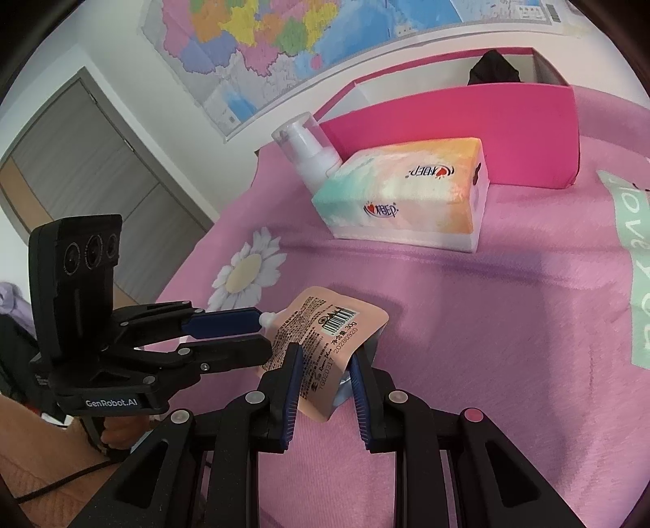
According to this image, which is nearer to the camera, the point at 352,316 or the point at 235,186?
the point at 352,316

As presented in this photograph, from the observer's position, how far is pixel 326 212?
20.0 cm

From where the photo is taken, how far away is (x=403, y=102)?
0.505ft

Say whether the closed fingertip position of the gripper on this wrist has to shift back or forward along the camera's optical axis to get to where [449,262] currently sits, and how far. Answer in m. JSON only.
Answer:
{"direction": "forward", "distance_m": 0.023}

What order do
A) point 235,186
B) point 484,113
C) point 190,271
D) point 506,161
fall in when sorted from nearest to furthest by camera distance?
point 484,113 < point 506,161 < point 190,271 < point 235,186

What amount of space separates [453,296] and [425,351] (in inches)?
1.59

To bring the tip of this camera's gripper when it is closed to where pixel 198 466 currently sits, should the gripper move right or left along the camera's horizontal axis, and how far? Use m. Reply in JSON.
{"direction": "left", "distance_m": 0.043}

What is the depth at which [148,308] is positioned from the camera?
6.33 inches

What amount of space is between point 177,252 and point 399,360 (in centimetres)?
147.6

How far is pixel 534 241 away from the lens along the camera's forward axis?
0.413 feet

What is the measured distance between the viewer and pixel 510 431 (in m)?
0.08

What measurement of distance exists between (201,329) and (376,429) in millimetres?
150

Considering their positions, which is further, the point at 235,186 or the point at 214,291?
the point at 235,186

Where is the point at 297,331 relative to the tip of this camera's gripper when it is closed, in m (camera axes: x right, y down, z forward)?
(-0.019, -0.008, 0.020)

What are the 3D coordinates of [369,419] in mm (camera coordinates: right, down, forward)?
(14, 44, 72)

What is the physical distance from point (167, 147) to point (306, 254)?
133.7 centimetres

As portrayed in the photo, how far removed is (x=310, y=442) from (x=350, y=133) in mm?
258

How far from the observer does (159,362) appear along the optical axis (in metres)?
0.10

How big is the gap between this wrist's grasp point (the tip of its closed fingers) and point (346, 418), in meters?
0.05

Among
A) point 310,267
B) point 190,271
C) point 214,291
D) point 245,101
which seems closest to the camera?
point 310,267

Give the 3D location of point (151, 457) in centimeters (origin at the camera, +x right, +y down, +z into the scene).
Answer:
(-5.2, 5.1, 4.6)

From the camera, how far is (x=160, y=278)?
1.22m

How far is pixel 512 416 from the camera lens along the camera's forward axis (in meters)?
0.09

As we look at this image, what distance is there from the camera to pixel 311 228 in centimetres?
26.9

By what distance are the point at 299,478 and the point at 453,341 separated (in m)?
0.13

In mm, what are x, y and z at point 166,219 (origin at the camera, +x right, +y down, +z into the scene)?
(-918, -365, 1197)

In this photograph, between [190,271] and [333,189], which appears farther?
[190,271]
